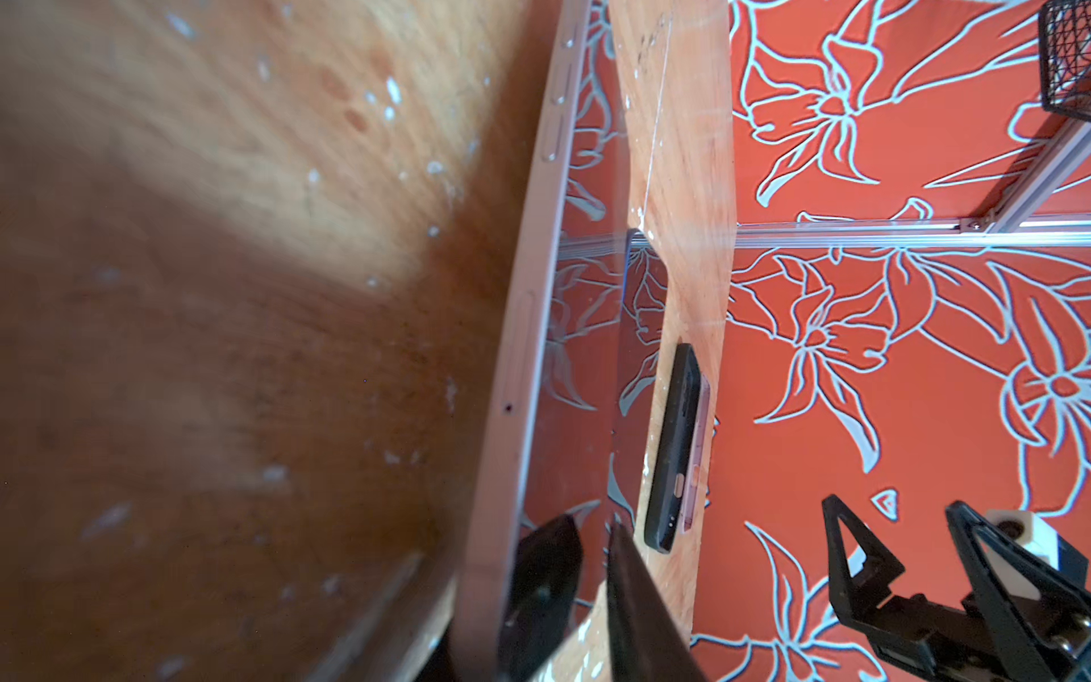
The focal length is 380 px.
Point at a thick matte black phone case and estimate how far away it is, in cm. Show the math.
Location: (679, 415)
Endpoints: (657, 550), (692, 347)
Span in the image = √((692 − 657)² + (550 − 347)²) = 206 px
Real span ≈ 15.6 cm
Distance = focal length × real span ÷ span in the image = 380 × 15.6 ÷ 206 = 28.8 cm
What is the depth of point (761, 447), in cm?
68.4
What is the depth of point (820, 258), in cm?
74.8
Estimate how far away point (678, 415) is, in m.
0.311
